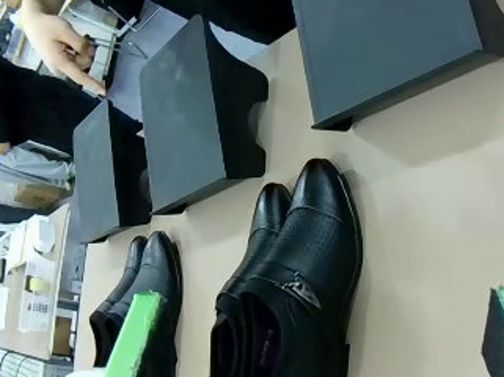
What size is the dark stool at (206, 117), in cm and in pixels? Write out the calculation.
True size ~ 24.8 cm
Opposite edges: (197, 17), (214, 191)
Size in the image = sqrt((214 - 197)**2 + (191 - 17)**2) = 175 px
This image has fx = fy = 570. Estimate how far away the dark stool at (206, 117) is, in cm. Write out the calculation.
Depth = focal length * true size / size in the image = 570 * 24.8 / 175 = 80.8 cm
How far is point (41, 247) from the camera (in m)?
2.153
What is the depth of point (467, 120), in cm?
52.3
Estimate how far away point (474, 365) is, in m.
0.441
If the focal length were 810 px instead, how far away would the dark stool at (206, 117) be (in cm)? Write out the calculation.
Depth = focal length * true size / size in the image = 810 * 24.8 / 175 = 114.8 cm
